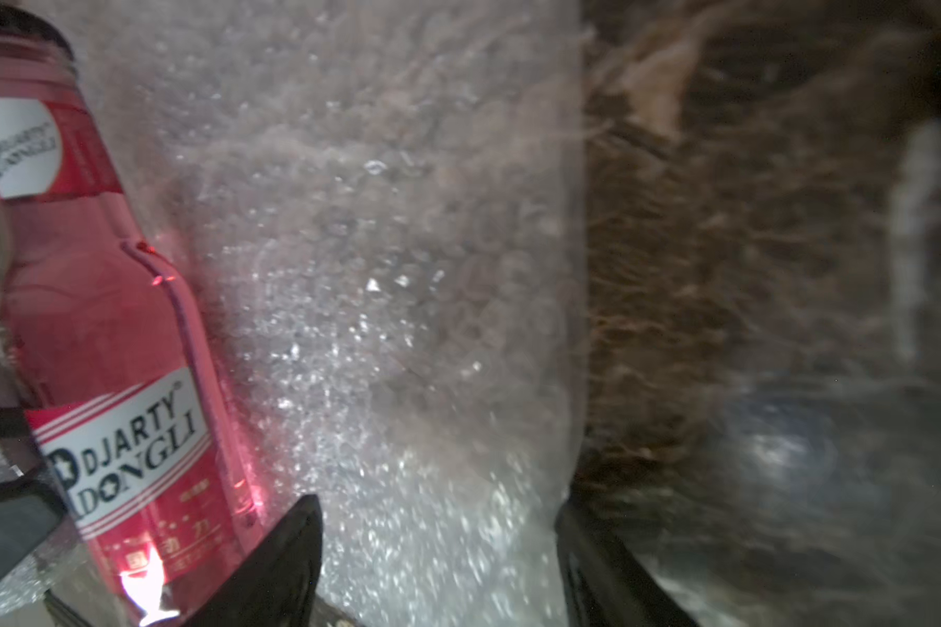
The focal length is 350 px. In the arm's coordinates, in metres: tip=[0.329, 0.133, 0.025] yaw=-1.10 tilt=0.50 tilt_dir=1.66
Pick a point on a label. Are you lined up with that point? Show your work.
Label: at (39, 147)
Where the gripper would land: (462, 473)
Gap right in the image ≈ -0.125 m
Gap up in the image ≈ 0.089 m
Image right, in the arm's axes = (cos(yaw), sin(yaw)) = (cos(-1.10), sin(-1.10)) = (0.454, -0.891)
Image up, in the arm's axes = (-sin(yaw), cos(yaw)) = (0.891, 0.454)
Move = gap right × image right + gap up × image up = -0.125 × (0.454, -0.891) + 0.089 × (0.891, 0.454) = (0.023, 0.152) m
Goal = tip + move = (0.329, 0.133) + (0.023, 0.152) = (0.352, 0.285) m
Length of the move = √(0.023² + 0.152²) = 0.154 m
Lined up (within 0.02 m)? 0.154 ≥ 0.02, so no
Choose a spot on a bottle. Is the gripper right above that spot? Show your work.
Bottle: at (106, 349)
Where the gripper would land: (462, 473)
Gap right in the image ≈ -0.107 m
Gap up in the image ≈ 0.033 m
Image right, in the arm's axes = (cos(yaw), sin(yaw)) = (cos(-1.10), sin(-1.10)) = (0.454, -0.891)
Image up, in the arm's axes = (-sin(yaw), cos(yaw)) = (0.891, 0.454)
Move = gap right × image right + gap up × image up = -0.107 × (0.454, -0.891) + 0.033 × (0.891, 0.454) = (-0.019, 0.110) m
Goal = tip + move = (0.329, 0.133) + (-0.019, 0.110) = (0.310, 0.243) m
Length of the move = √((-0.019)² + 0.110²) = 0.112 m
Lined up (within 0.02 m)? 0.112 ≥ 0.02, so no
